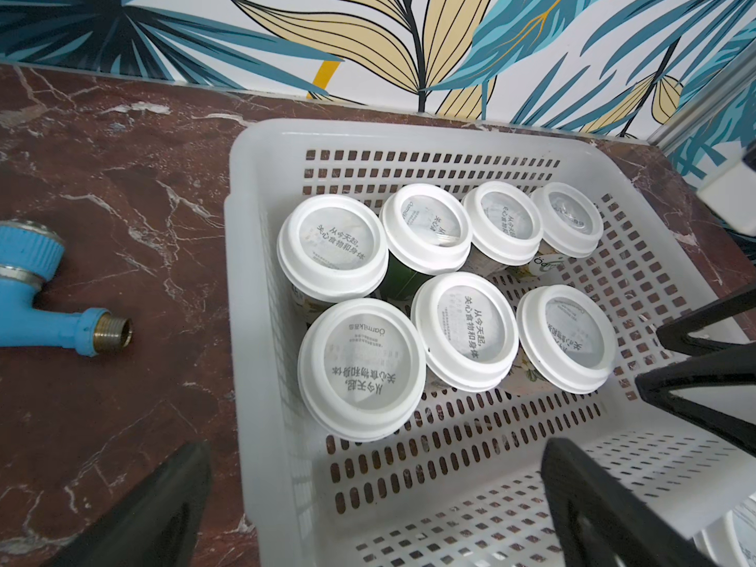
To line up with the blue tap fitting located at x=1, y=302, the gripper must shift left.
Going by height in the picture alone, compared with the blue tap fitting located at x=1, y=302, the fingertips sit lower.
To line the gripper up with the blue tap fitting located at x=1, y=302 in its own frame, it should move 21.8 centimeters to the left and 2.6 centimeters down.
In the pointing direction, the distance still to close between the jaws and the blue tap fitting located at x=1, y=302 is 10.8 centimeters.
